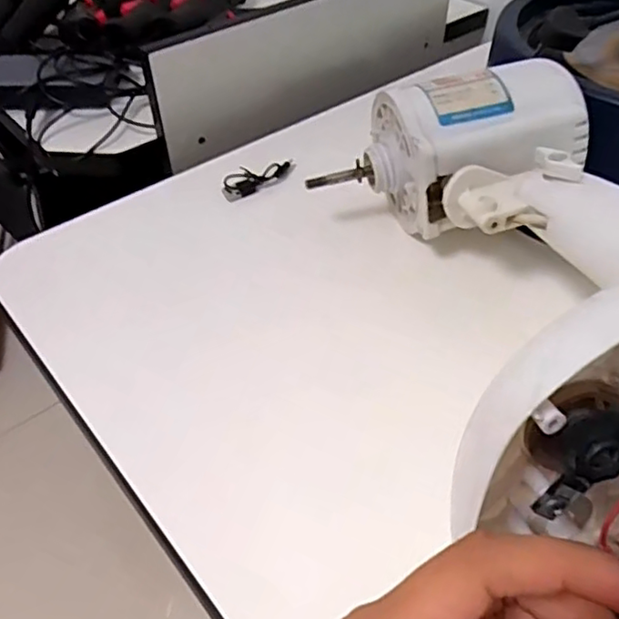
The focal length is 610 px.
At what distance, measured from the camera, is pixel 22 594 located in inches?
48.11

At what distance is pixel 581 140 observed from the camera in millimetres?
418

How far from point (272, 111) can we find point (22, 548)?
1.042m

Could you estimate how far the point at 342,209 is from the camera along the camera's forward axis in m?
0.499

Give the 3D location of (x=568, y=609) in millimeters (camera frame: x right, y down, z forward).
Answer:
(66, 76, 155)

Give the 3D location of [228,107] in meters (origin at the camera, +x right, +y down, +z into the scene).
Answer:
(-0.080, -0.201, 0.612)

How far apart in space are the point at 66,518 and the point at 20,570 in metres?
0.126

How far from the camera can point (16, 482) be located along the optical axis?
1208 millimetres

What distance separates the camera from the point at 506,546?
0.484ft

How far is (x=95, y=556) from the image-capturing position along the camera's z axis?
127.4 centimetres

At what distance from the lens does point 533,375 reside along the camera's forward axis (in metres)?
0.170

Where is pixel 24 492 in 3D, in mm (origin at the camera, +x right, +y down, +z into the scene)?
(-568, 365, 1219)

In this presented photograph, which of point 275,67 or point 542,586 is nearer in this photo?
point 542,586

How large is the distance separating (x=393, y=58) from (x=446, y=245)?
0.364 meters

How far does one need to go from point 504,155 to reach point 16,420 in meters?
1.133

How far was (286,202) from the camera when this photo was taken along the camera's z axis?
1.674 ft

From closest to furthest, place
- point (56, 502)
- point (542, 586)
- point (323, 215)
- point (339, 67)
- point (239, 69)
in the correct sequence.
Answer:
1. point (542, 586)
2. point (323, 215)
3. point (239, 69)
4. point (339, 67)
5. point (56, 502)

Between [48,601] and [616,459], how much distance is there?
4.356ft

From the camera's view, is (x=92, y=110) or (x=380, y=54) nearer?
(x=92, y=110)

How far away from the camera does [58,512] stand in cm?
124.7

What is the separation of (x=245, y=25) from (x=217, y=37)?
38mm

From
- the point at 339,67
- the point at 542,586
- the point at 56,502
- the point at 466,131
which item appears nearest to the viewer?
the point at 542,586

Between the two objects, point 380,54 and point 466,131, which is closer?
point 466,131
